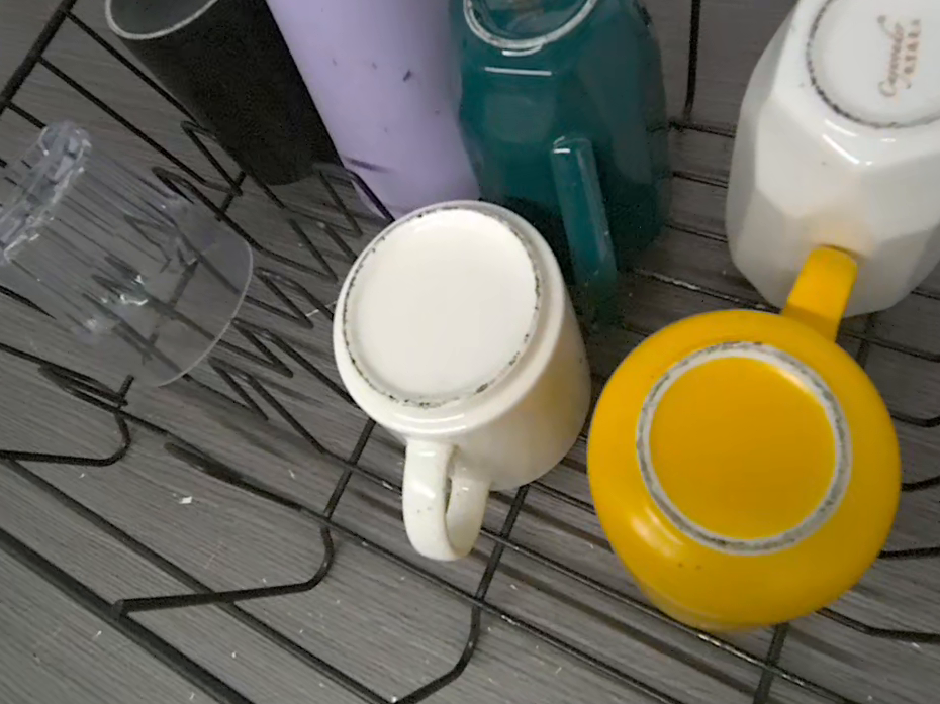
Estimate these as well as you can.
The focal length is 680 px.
The width of the yellow mug @ (742, 444) is 77 mm.
Of the teal mug @ (567, 129) and the black mug @ (190, 20), the camera is farther from the black mug.
From the viewpoint of this photo, the yellow mug @ (742, 444) is 172 mm away.
